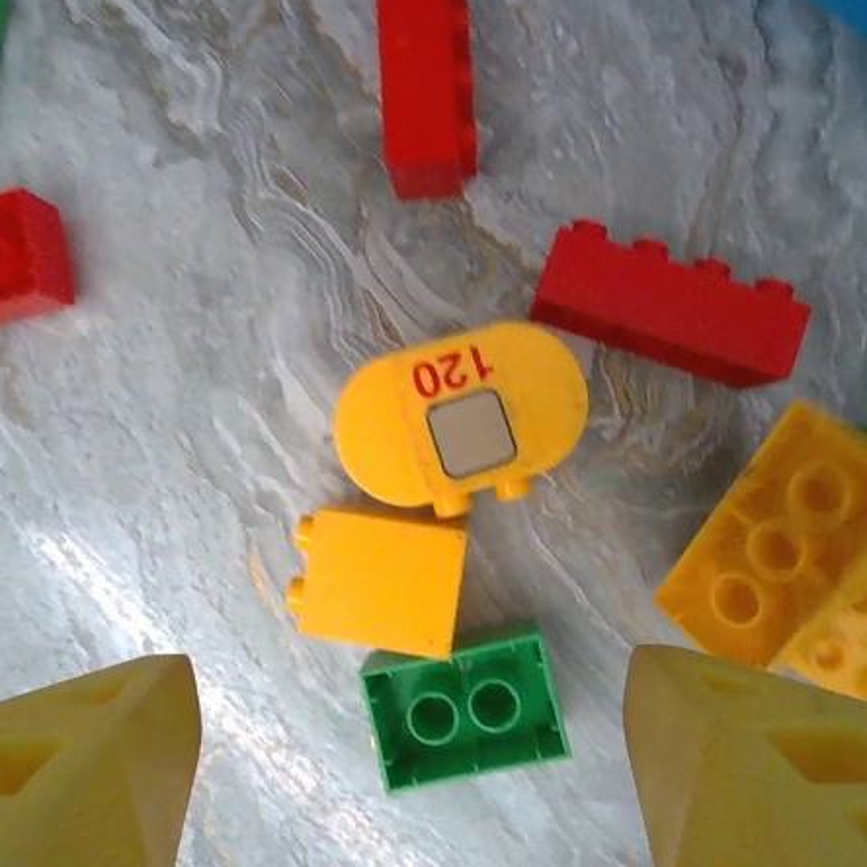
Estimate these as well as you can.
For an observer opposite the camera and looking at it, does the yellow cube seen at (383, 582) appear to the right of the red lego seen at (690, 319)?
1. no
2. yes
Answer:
2
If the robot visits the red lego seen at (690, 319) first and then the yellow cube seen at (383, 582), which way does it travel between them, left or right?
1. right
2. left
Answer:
2
